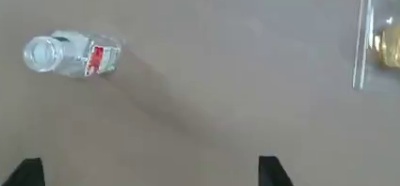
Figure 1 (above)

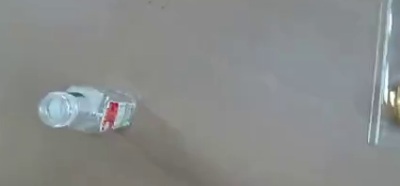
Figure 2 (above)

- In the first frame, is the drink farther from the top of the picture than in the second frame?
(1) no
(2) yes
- (1)
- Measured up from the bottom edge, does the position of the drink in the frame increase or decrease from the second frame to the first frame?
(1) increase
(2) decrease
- (1)
